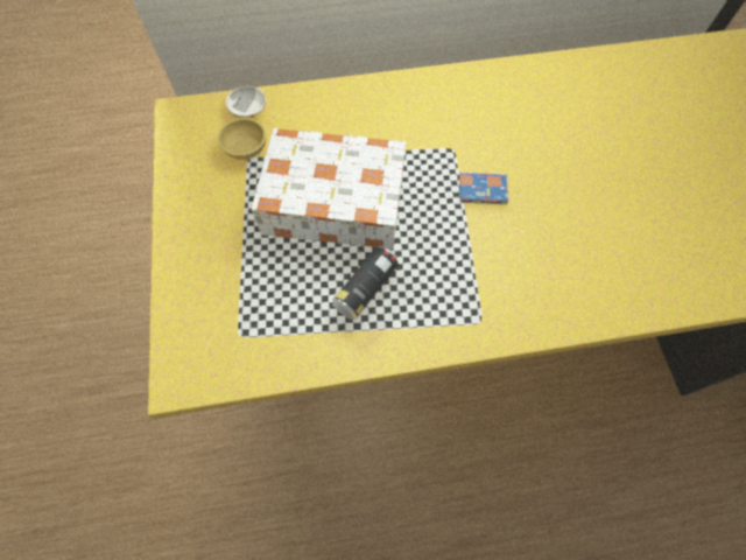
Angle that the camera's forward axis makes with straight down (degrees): 25
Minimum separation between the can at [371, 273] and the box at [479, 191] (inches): 7.5
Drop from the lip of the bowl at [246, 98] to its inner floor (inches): 0.9
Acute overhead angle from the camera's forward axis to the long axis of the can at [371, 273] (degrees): 36
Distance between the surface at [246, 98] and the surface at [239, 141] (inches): 4.8
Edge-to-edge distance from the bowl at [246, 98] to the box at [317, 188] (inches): 4.4
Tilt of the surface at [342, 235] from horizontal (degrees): 90
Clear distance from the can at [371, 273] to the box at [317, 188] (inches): 0.6
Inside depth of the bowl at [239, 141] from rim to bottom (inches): 1.3
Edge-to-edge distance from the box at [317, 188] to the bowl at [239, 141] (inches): 1.1
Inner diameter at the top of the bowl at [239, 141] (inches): 3.4
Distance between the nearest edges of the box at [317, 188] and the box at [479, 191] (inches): 4.5
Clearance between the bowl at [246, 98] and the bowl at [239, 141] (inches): 0.8
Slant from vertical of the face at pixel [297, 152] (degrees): 90
